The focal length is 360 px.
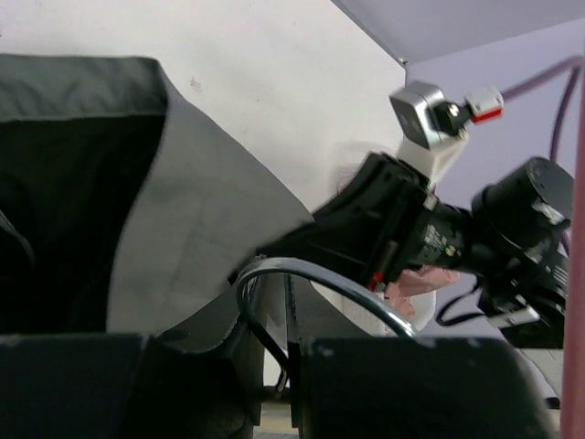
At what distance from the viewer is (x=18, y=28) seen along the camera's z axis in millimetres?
311

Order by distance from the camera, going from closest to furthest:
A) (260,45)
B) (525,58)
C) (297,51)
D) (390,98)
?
(390,98)
(260,45)
(297,51)
(525,58)

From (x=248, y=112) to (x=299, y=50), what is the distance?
173 mm

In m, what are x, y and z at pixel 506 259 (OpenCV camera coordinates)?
(0.183, 0.030, 0.302)

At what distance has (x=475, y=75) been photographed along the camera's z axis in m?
0.856

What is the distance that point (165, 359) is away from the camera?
0.034 meters

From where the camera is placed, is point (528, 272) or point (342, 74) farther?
point (342, 74)

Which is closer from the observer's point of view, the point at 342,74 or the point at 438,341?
the point at 438,341

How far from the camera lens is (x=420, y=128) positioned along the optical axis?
25.7 centimetres

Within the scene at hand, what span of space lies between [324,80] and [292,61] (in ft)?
0.296

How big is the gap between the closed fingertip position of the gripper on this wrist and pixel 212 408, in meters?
0.099

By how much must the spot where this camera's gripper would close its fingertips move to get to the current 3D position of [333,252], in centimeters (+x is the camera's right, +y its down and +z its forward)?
(3.9, 0.6, 13.6)

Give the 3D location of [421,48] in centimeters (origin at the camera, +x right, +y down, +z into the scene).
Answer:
(32.3, -42.9, 87.6)

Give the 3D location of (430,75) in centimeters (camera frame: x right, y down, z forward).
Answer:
(36.5, -38.4, 92.6)

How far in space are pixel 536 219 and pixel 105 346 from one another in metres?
0.299

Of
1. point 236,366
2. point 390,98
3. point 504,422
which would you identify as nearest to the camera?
point 504,422

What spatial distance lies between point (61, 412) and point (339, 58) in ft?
2.470

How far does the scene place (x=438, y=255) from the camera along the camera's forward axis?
291 mm

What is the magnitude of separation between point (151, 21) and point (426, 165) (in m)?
0.345

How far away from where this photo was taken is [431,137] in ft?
0.846

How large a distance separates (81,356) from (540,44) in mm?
1013

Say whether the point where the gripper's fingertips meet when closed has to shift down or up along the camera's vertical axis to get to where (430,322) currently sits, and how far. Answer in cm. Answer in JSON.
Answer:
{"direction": "down", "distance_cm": 22.9}

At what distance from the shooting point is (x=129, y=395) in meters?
0.030

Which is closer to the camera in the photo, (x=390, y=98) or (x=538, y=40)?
(x=390, y=98)

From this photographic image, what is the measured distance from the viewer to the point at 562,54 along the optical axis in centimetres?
74.8

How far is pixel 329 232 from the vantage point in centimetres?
28.0

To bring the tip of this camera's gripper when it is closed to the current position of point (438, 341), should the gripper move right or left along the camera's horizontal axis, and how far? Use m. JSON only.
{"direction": "right", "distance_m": 0.019}
